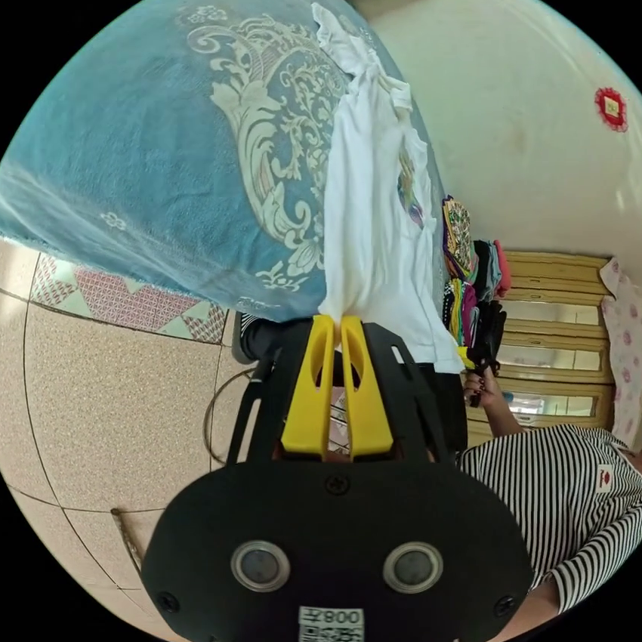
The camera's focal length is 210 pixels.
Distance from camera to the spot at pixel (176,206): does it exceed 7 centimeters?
Yes

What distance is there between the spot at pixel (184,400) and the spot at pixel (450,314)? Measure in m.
1.472 meters

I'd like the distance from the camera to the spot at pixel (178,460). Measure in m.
0.659 meters

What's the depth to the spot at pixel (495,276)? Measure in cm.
138.4 centimeters

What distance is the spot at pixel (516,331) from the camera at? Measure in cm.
156.7 centimeters

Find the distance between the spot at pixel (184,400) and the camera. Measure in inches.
28.3 inches

